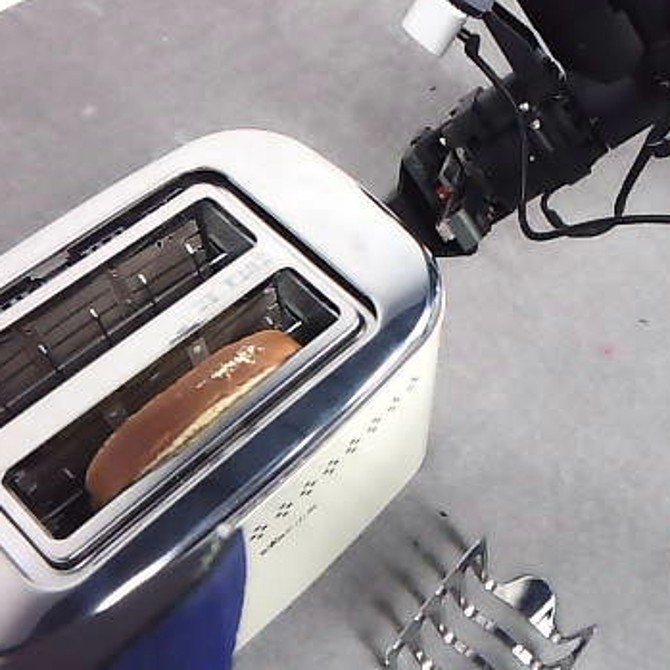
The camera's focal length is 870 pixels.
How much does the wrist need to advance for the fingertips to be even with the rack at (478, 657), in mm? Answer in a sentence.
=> The forward distance from the fingertips along the tool axis to the rack is 282 millimeters.
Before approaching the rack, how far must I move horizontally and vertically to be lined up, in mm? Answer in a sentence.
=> The planar move that aligns the end effector with the rack is 7 millimeters right and 241 millimeters down.
